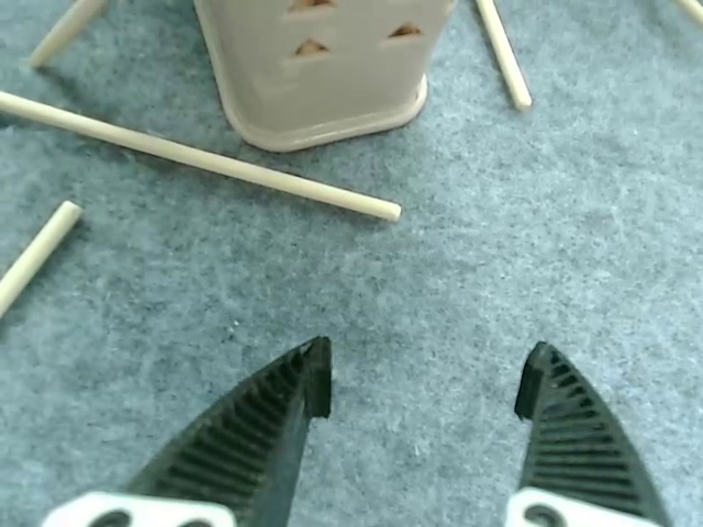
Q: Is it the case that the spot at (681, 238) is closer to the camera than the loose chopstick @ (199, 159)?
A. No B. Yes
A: A. No
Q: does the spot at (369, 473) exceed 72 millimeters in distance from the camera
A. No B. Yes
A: B. Yes
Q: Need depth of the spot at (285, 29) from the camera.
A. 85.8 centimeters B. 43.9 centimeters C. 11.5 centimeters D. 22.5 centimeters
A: C. 11.5 centimeters
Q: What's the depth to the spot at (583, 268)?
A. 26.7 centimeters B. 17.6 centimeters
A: B. 17.6 centimeters
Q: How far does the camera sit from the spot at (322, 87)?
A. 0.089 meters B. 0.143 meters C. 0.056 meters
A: B. 0.143 meters
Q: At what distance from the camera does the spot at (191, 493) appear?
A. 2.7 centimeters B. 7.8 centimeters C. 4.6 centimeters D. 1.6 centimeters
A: B. 7.8 centimeters
